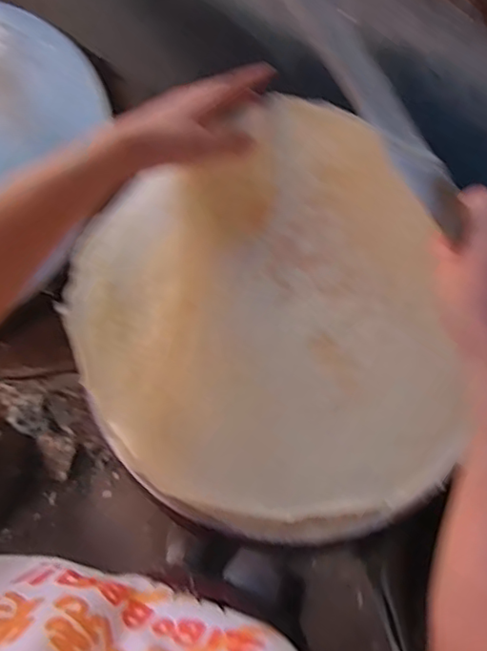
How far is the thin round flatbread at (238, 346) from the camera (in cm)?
47.8
